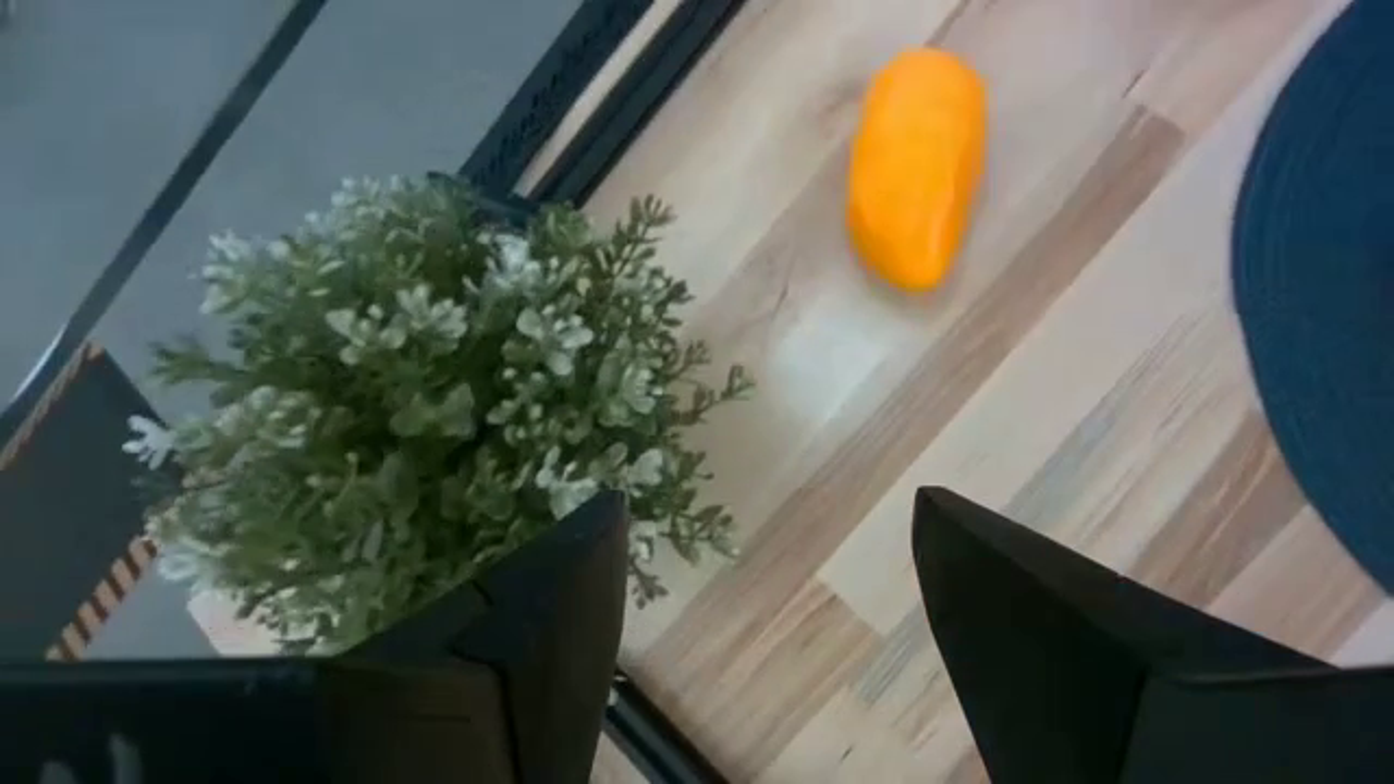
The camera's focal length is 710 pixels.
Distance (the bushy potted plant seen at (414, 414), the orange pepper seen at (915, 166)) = 232 millimeters
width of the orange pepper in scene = 58 millimeters
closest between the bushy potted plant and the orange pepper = the bushy potted plant
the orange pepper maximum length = 107 millimeters
